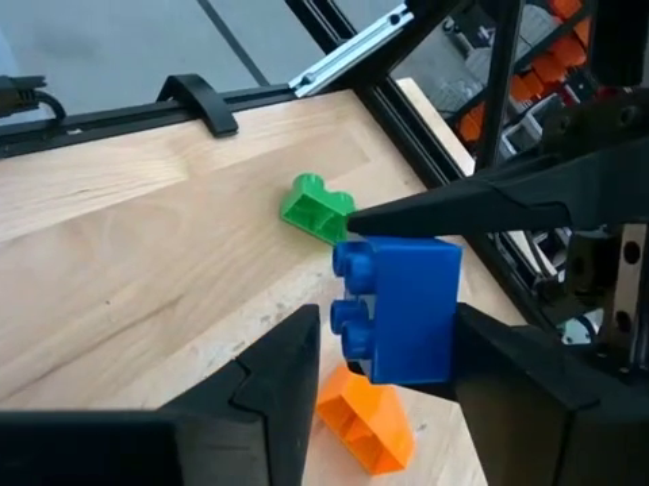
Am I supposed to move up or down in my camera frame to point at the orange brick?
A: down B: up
A
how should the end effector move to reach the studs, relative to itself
Left 0.3 in / up 0.1 in / back 0.1 in.
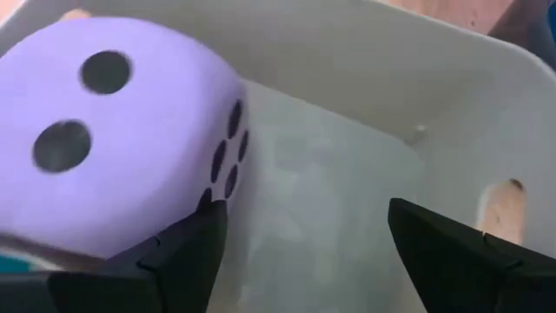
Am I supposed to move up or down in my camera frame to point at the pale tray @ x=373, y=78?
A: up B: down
A
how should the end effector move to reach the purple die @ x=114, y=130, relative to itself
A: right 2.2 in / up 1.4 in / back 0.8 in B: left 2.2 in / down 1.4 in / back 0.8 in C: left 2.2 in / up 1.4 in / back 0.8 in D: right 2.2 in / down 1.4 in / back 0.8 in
C
